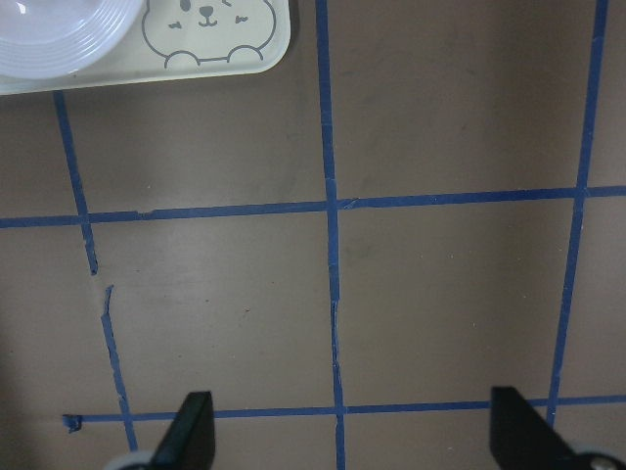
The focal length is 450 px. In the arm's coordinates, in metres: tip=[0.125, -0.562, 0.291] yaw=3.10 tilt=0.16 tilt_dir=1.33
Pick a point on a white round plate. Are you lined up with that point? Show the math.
White round plate: at (51, 38)
Spot straight below the gripper: (337, 219)
Offset right in the picture ≈ -0.251 m
Offset up in the picture ≈ 0.170 m
Picture right, in the arm's axes = (cos(yaw), sin(yaw)) = (cos(3.10), sin(3.10)) = (-0.999, 0.042)
Picture up, in the arm's axes = (-sin(yaw), cos(yaw)) = (-0.042, -0.999)
Move = offset right * picture right + offset up * picture up = -0.251 * (-0.999, 0.042) + 0.170 * (-0.042, -0.999) = (0.244, -0.180) m
Goal = tip + move = (0.125, -0.562) + (0.244, -0.180) = (0.369, -0.742) m
Length of the move = sqrt(0.244^2 + (-0.180)^2) = 0.303 m
Lined up (within 0.02 m)? 0.303 >= 0.02, so no
